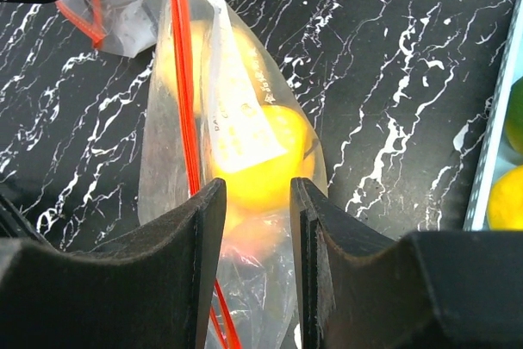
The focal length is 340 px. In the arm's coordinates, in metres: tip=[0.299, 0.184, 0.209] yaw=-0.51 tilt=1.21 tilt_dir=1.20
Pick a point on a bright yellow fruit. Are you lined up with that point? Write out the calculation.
Bright yellow fruit: at (519, 202)
Going straight down, the gripper lands at: (331, 220)
Error right in the image ≈ 0.142 m
Error up in the image ≈ 0.003 m
Image right, in the arm's axes = (cos(yaw), sin(yaw)) = (cos(-0.51), sin(-0.51)) = (0.873, -0.488)
Image up, in the arm's axes = (-sin(yaw), cos(yaw)) = (0.488, 0.873)
Move = error right * image right + error up * image up = 0.142 * (0.873, -0.488) + 0.003 * (0.488, 0.873) = (0.125, -0.067) m
Goal = tip + move = (0.299, 0.184) + (0.125, -0.067) = (0.424, 0.117) m
Distance to move = sqrt(0.125^2 + (-0.067)^2) = 0.142 m
Lined up (within 0.02 m)? 0.142 >= 0.02, so no
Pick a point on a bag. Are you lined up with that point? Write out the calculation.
Bag: at (114, 0)
Going straight down, the gripper lands at: (331, 220)
Error right in the image ≈ -0.247 m
Error up in the image ≈ 0.274 m
Image right, in the arm's axes = (cos(yaw), sin(yaw)) = (cos(-0.51), sin(-0.51)) = (0.873, -0.488)
Image up, in the arm's axes = (-sin(yaw), cos(yaw)) = (0.488, 0.873)
Move = error right * image right + error up * image up = -0.247 * (0.873, -0.488) + 0.274 * (0.488, 0.873) = (-0.082, 0.360) m
Goal = tip + move = (0.299, 0.184) + (-0.082, 0.360) = (0.217, 0.544) m
Distance to move = sqrt((-0.082)^2 + 0.360^2) = 0.369 m
Lined up (within 0.02 m)? 0.369 >= 0.02, so no
